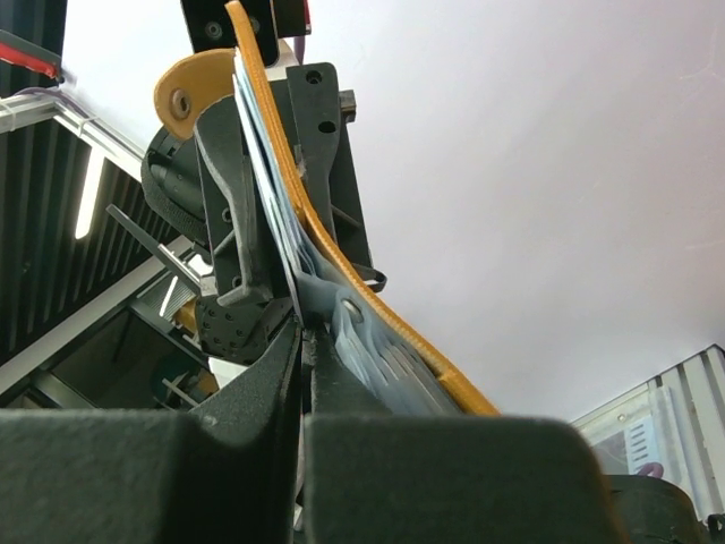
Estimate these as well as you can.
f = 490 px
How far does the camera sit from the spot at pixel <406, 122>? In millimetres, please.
576
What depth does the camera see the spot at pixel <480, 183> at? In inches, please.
23.0
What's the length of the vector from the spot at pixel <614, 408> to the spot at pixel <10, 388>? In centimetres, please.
417.1
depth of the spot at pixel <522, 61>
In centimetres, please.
50.6
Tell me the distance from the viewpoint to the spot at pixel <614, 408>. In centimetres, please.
66.3
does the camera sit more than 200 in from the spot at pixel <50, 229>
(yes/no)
no
